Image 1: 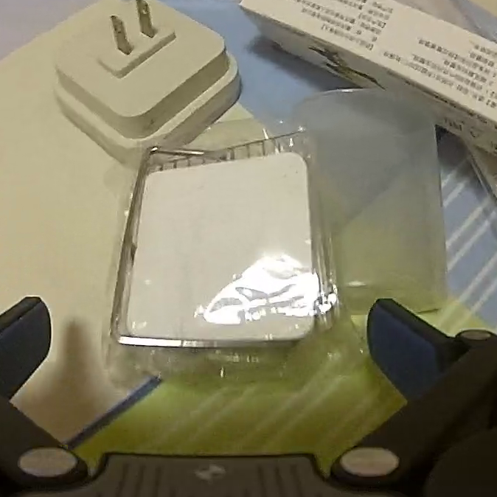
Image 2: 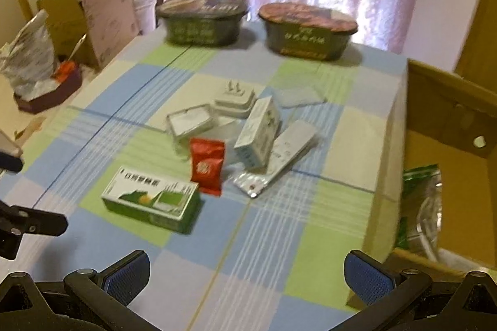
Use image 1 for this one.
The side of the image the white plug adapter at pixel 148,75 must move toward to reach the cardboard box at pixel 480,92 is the right.
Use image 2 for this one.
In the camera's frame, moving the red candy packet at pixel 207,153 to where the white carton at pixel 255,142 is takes 6.1 centimeters right, 1.2 centimeters up and 1.6 centimeters back.
